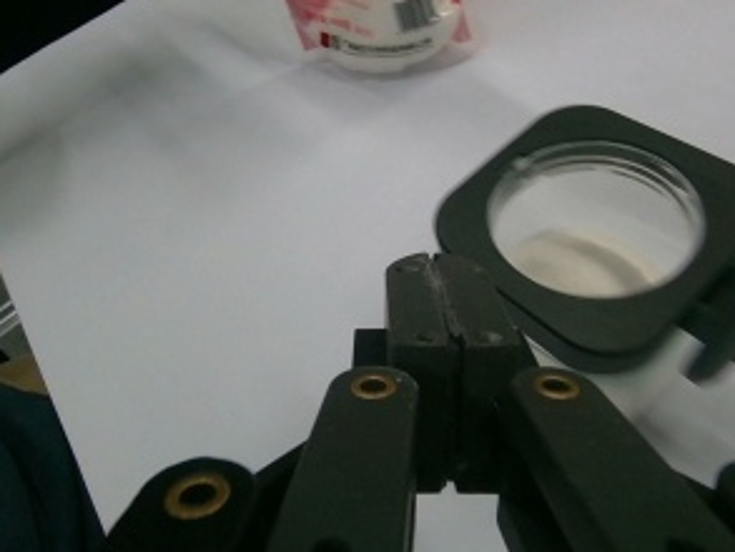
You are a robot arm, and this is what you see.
Camera-to-pouch seen at x=377, y=16 range?
Answer:
297 mm from the camera.
Guess how far the point at x=294, y=259 is from the lens.
Answer:
278 mm, roughly.
quick check: the point at x=292, y=71 or the point at x=294, y=495 closer to cam?
Answer:
The point at x=294, y=495 is nearer.
What distance separates the point at x=211, y=387 from the camera?
Answer:
I'd say 250 mm.
What's the range from the camera to the point at x=94, y=520?
Answer:
Its depth is about 249 mm.
Distance from camera to the point at x=252, y=314: does it exceed 100 mm?
Answer:
yes
